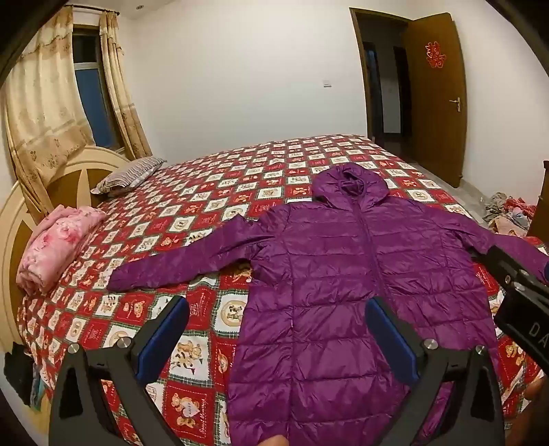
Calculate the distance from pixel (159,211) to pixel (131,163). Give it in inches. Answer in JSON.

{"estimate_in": 37.3}

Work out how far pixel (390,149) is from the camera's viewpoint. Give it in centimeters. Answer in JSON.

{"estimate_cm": 250.4}

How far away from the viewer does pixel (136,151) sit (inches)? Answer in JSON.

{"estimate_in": 60.1}

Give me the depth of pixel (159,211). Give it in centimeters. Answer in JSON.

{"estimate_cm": 75.4}

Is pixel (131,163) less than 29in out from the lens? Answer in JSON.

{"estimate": false}

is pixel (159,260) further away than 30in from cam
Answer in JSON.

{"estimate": false}

